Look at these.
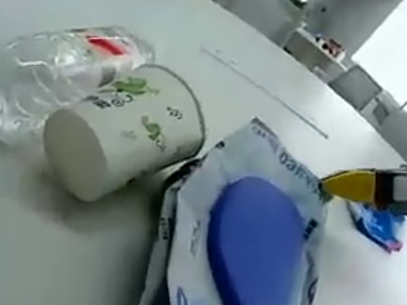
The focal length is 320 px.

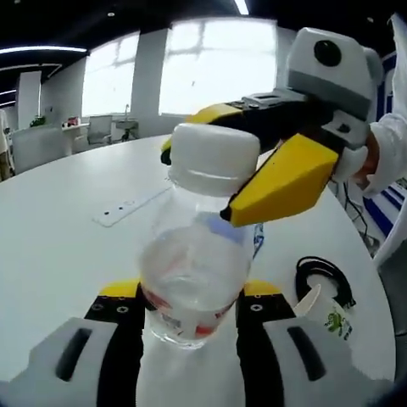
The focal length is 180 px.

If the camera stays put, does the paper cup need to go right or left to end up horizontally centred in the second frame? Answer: Left
